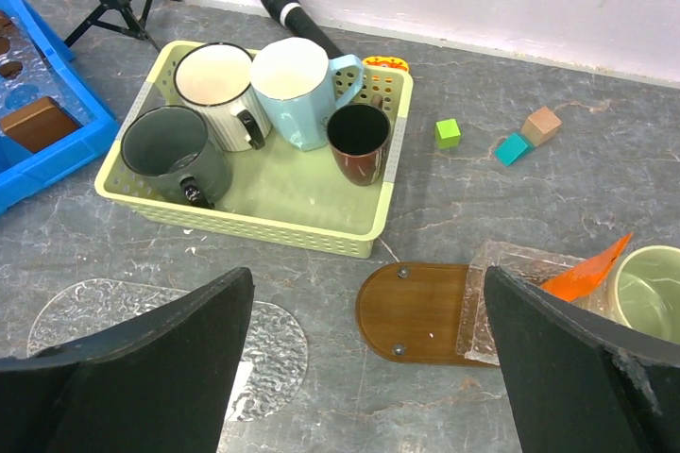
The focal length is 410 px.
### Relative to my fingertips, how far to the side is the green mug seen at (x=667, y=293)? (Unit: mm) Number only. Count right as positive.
278

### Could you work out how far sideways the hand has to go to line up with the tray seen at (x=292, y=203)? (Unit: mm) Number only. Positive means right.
-93

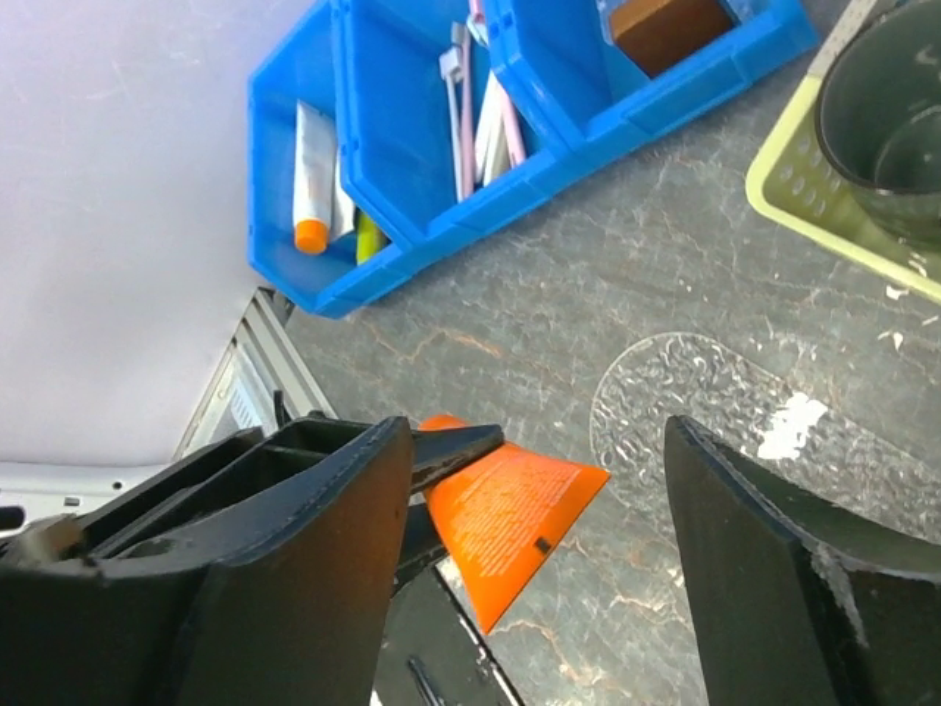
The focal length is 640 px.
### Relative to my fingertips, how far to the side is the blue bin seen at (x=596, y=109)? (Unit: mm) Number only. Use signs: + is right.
37

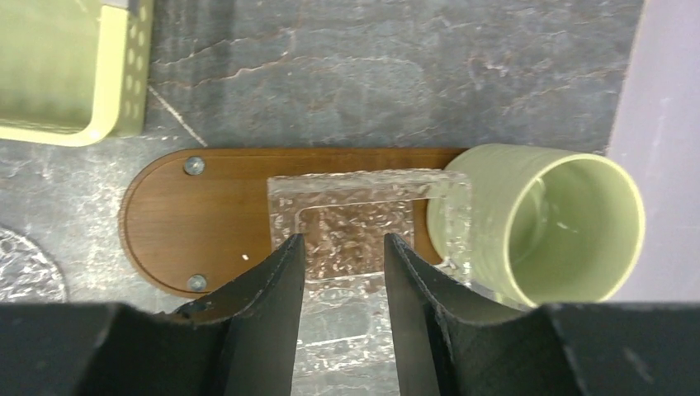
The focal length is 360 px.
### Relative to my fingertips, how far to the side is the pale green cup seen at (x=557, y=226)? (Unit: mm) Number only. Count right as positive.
153

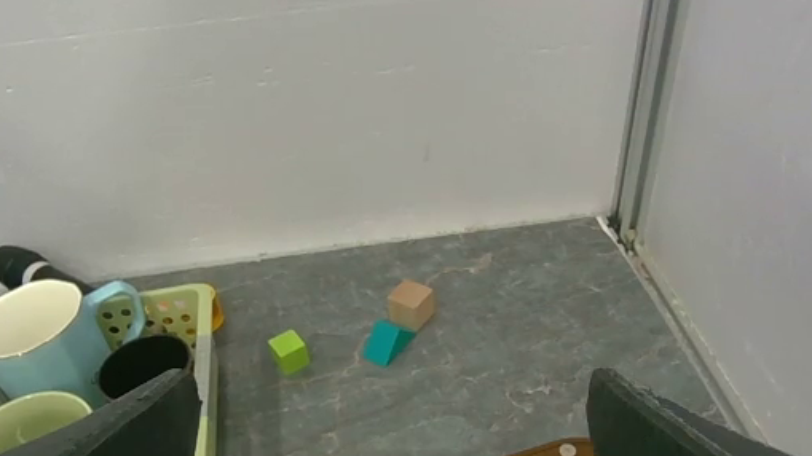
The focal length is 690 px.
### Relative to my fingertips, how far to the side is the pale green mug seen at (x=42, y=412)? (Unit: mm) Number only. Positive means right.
-244

